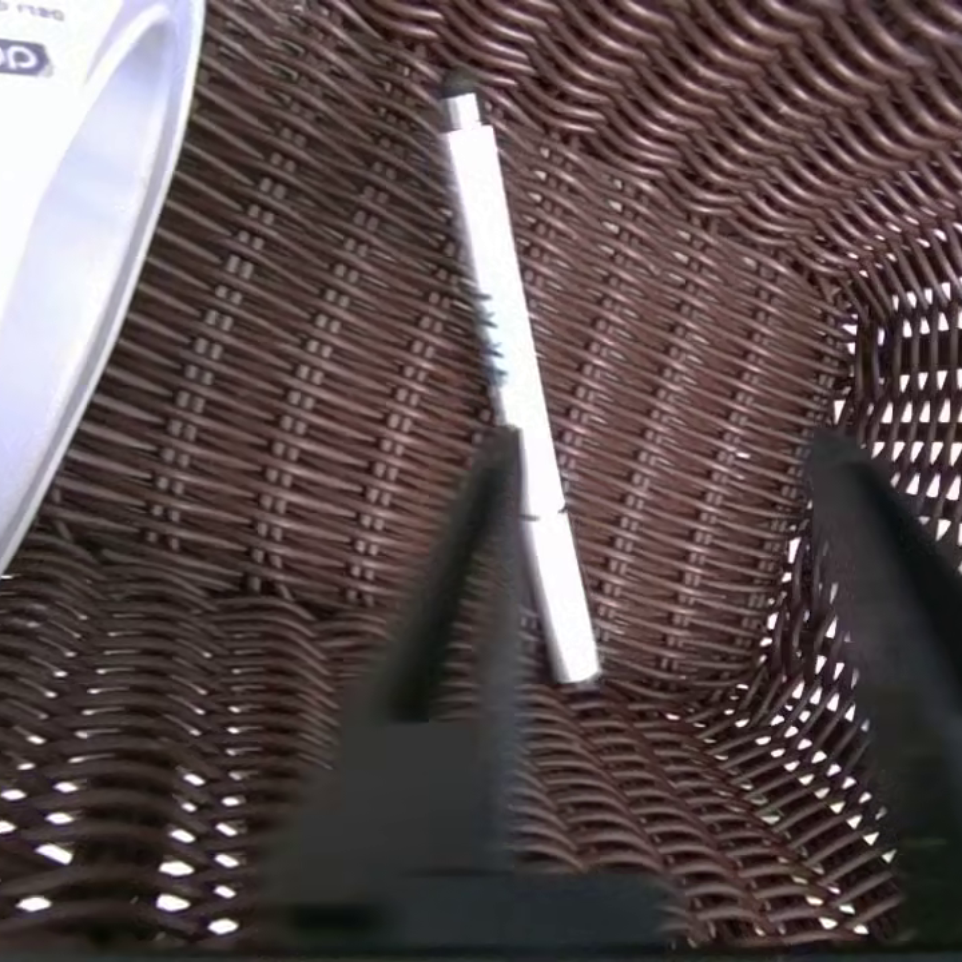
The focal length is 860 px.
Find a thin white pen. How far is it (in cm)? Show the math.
Location: (519, 389)
Edge pixels: (459, 95), (577, 684)
Size in pixels = sqrt((577 - 459)**2 + (684 - 95)**2) = 601 px
Real size ~ 14.2 cm
Distance = focal length * real size / size in pixels = 860 * 14.2 / 601 = 20.3 cm
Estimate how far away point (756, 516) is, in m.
0.252
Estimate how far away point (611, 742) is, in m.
0.201
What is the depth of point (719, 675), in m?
0.248
